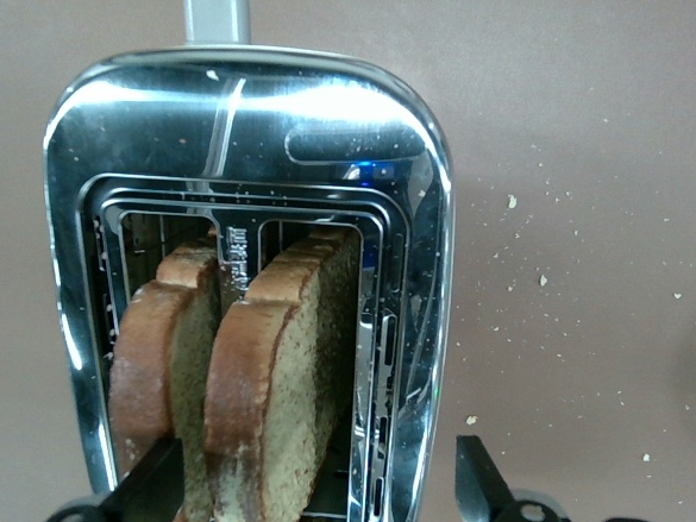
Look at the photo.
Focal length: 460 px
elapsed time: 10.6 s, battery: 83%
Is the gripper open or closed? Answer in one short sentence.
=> The gripper is open.
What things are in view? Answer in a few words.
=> Toaster, two bread slices, crumbs, gripper fingers
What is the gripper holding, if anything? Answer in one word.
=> Nothing
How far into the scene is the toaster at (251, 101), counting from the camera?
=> 14.9 cm from the camera.
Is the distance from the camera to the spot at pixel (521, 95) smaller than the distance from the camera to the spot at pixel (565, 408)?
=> yep
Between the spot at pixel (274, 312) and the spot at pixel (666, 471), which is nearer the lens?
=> The spot at pixel (274, 312).
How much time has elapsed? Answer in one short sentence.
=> The elapsed time is 10.6 s.
